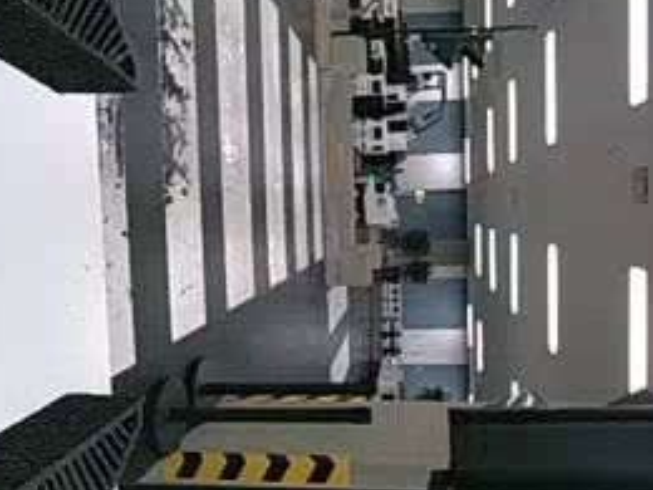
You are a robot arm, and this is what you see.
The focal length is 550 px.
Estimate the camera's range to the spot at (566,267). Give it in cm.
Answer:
approximately 555.1 cm
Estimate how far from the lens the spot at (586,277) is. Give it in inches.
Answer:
approximately 194.7 in
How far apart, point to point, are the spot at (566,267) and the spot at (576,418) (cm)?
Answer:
approximately 447.7 cm
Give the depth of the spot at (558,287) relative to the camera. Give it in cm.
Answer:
approximately 584.6 cm
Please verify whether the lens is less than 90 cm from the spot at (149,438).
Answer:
no
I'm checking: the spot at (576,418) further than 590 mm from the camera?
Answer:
yes
